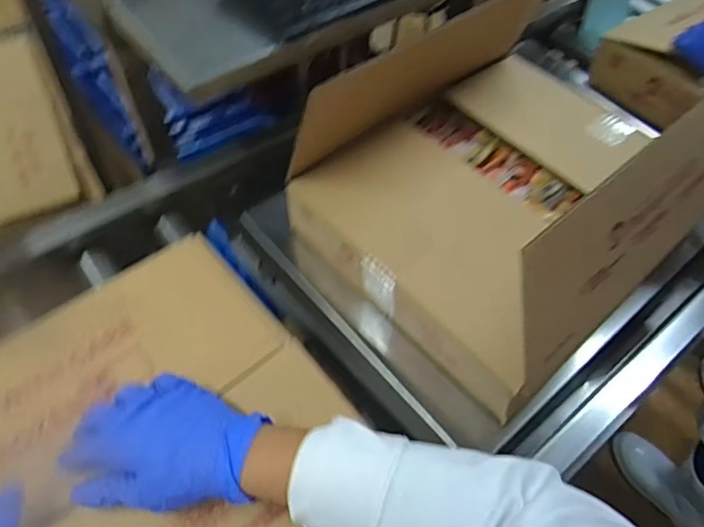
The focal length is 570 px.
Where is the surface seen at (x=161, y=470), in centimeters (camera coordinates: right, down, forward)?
(-12.8, 14.0, 39.6)

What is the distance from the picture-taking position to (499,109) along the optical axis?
0.84 meters

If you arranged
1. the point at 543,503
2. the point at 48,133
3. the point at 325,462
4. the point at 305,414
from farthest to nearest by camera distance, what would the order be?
the point at 48,133 → the point at 305,414 → the point at 325,462 → the point at 543,503

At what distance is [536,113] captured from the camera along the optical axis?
807mm

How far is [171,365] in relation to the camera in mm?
503

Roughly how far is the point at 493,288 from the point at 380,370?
0.18m

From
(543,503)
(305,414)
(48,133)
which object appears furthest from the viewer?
(48,133)

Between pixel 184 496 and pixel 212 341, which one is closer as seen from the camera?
pixel 184 496

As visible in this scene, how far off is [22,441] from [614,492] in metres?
1.27

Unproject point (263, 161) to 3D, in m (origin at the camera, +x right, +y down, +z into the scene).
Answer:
(-0.118, -0.137, 0.759)

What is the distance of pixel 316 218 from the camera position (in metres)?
0.64

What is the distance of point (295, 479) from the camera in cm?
38.5

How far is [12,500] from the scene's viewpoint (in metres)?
0.41

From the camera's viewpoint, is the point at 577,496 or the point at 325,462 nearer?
the point at 577,496

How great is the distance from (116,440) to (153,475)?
0.143 ft

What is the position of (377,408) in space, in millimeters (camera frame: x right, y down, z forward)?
(31, 175, 693)

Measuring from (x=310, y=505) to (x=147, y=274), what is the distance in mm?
293

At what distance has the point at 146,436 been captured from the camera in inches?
16.19

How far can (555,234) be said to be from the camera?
0.41 metres

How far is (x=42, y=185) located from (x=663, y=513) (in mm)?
1616

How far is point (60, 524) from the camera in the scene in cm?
43.0

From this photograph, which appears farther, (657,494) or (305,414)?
(657,494)

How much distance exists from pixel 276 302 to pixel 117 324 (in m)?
0.29
